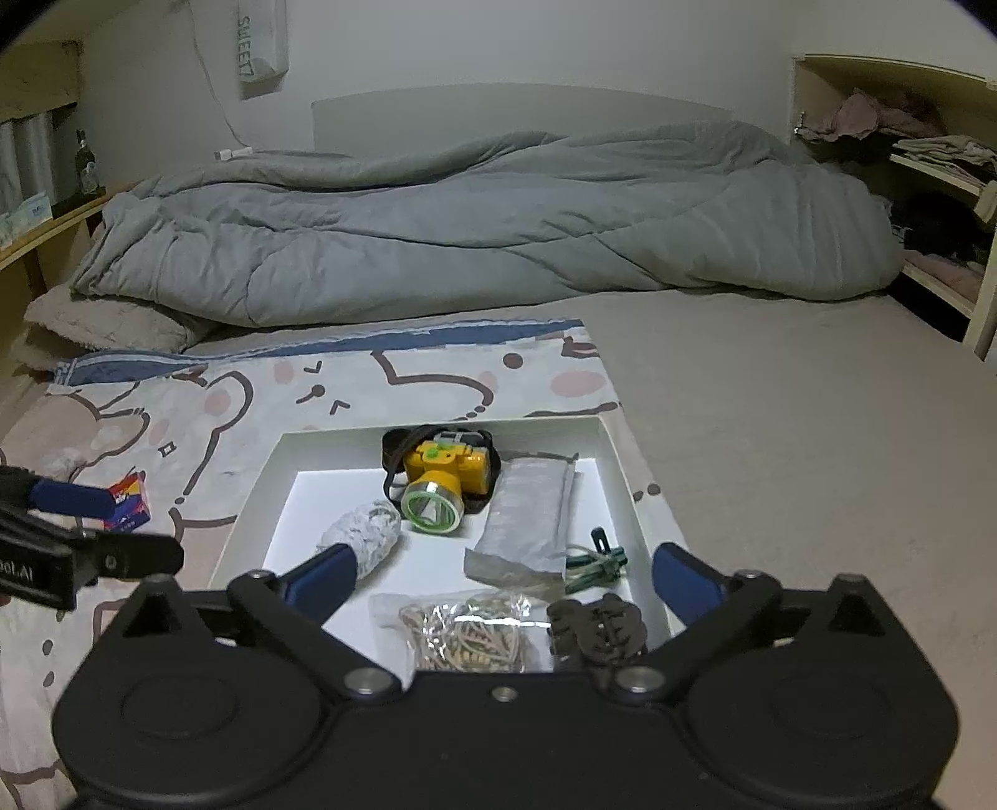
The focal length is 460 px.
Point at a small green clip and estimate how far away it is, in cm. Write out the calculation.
Pixel: (597, 564)
Opposite edges: (565, 586), (614, 547)
Apparent size = √((614 - 565)² + (586 - 547)²) = 63 px
Actual size ≈ 4.5 cm
Depth = focal length × actual size / apparent size = 460 × 4.5 / 63 = 32.9 cm
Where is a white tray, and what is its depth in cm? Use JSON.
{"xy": [260, 485], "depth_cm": 37.7}
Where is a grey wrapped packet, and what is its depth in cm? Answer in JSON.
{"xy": [530, 523], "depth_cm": 35.9}
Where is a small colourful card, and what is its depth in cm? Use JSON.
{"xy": [132, 500], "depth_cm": 38.9}
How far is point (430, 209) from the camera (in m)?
0.755
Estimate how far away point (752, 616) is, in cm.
7.4
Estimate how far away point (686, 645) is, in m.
0.066
